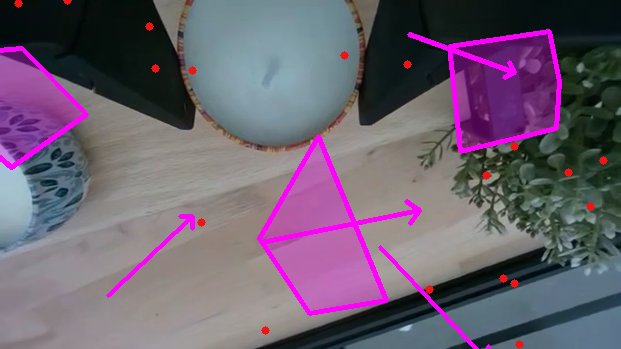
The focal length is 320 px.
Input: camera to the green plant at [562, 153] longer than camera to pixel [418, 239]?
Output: No
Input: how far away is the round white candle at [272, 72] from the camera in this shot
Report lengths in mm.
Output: 100 mm
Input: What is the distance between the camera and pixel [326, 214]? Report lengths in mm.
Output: 315 mm
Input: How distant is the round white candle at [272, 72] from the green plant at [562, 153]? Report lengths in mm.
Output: 110 mm
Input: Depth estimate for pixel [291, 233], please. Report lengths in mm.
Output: 323 mm
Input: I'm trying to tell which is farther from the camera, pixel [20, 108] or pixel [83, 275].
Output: Pixel [83, 275]
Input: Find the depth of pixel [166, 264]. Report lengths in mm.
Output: 340 mm
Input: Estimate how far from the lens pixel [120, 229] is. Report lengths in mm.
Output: 327 mm
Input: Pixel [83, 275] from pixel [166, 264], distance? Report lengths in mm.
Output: 99 mm
